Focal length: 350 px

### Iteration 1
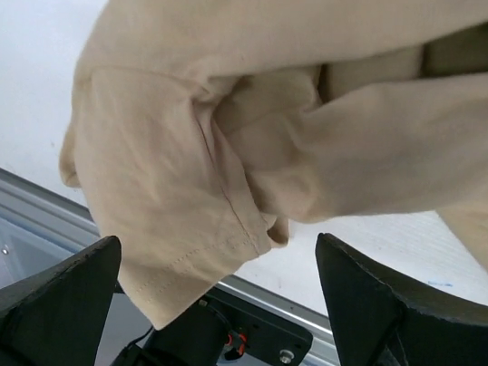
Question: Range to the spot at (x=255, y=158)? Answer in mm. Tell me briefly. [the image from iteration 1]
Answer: About 163 millimeters from the camera.

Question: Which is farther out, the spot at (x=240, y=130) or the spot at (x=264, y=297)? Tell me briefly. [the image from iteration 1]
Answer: The spot at (x=264, y=297) is further away.


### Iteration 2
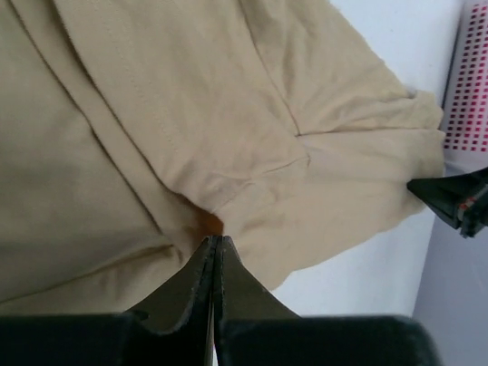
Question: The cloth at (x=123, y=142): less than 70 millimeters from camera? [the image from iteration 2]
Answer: nope

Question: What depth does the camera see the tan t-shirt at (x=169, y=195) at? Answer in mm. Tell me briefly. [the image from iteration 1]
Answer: The depth is 163 millimeters.

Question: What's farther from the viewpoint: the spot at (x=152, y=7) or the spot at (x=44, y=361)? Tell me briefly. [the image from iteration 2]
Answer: The spot at (x=152, y=7) is further away.

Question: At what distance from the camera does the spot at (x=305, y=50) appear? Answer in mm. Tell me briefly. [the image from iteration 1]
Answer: 129 millimeters.

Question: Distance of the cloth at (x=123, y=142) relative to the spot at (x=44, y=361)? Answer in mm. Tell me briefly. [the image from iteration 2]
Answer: roughly 129 millimeters

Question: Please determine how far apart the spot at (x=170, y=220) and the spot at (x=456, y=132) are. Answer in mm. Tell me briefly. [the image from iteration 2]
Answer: Estimated: 569 millimeters.

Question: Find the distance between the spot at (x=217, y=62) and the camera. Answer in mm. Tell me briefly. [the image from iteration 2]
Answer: About 179 millimeters.

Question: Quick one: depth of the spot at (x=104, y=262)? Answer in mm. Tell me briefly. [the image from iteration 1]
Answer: Somewhere near 127 millimeters.

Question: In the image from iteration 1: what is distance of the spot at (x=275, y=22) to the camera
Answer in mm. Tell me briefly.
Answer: Maybe 132 millimeters.

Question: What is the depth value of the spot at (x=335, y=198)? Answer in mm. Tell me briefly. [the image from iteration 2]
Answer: Close to 331 millimeters.

